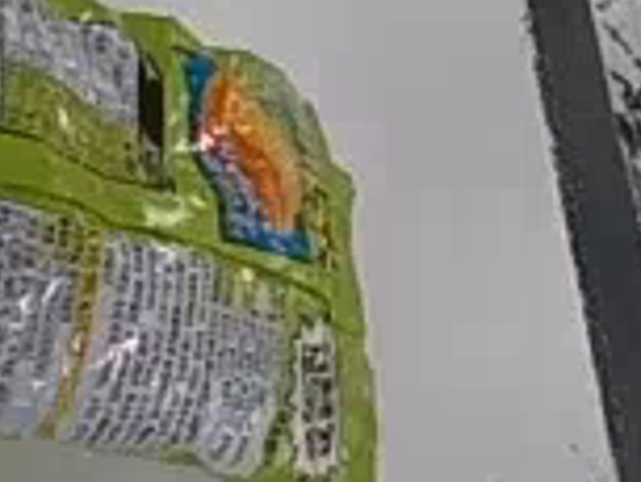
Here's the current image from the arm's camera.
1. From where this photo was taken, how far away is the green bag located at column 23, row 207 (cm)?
21.3 centimetres from the camera.
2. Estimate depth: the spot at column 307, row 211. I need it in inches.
Approximately 12.2 inches.
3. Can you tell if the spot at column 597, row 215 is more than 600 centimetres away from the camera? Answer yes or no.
no
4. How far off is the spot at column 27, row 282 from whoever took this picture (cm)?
Around 21.0 centimetres.
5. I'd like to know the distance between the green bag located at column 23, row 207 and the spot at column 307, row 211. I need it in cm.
I get 11.8 centimetres.
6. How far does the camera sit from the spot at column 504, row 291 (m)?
It's 0.467 metres away.
